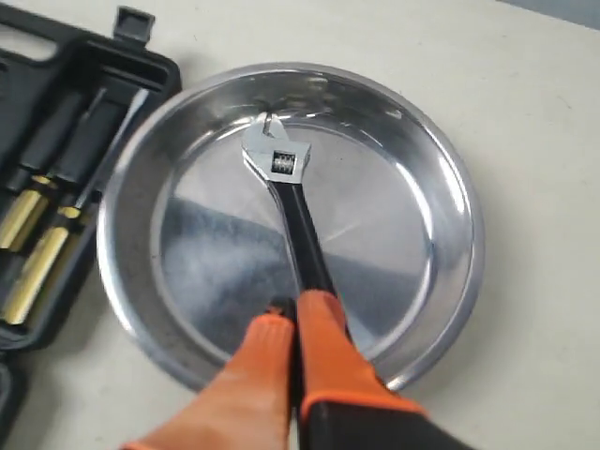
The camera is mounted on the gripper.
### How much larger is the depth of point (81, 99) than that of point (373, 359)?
5.0 centimetres

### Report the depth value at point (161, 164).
32.8 centimetres

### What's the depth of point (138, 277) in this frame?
29.0 centimetres

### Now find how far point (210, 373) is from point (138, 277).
7.6 centimetres

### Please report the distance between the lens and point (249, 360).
8.3 centimetres

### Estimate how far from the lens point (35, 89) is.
33.2 centimetres

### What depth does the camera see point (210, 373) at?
26.6 centimetres

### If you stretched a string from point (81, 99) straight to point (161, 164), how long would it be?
8.0 centimetres

